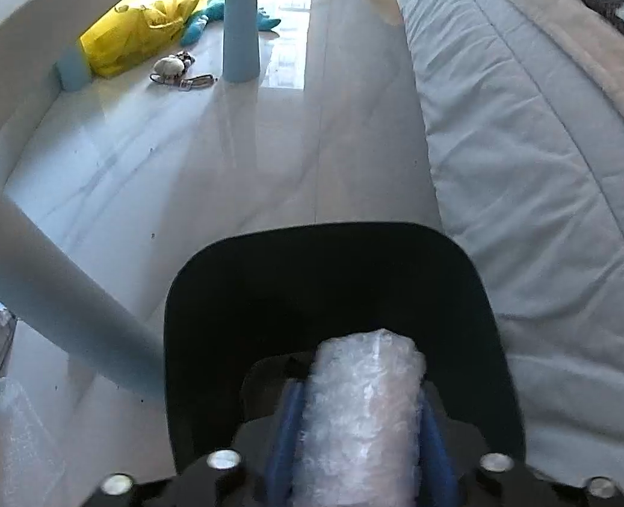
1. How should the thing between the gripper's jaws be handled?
Gently, without squeezing too hard
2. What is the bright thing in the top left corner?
A yellow plastic bag
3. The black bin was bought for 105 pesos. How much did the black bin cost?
The black bin cost 105 pesos.
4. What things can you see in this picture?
Black bin, bubble-wrapped item, gripper, yellow bag, pale quilted fabric, tiled floor
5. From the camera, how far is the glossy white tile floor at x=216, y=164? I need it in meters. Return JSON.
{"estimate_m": 0.639}
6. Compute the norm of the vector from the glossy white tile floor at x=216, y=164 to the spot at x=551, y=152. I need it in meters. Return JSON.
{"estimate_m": 0.547}
